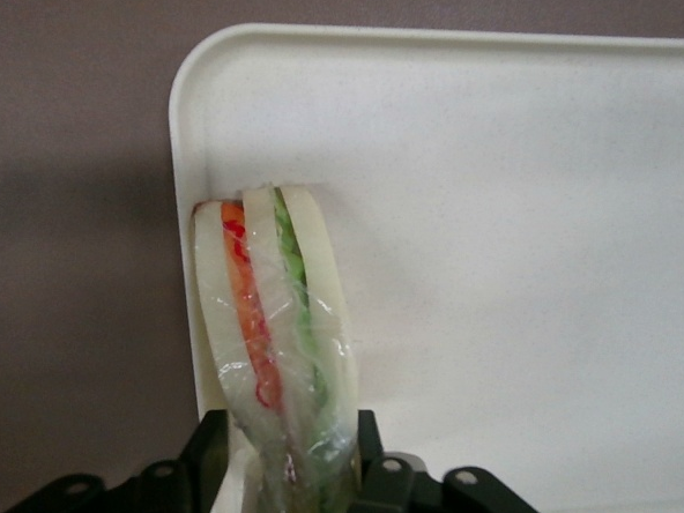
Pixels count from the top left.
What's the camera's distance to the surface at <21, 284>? Somewhere near 19.5 cm.
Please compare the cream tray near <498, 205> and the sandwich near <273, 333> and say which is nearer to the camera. The sandwich is the nearer one.
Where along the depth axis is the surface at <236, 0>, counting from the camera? That's 17.2 cm.
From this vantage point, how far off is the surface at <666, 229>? 21.4 cm or so.
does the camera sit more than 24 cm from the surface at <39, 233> No
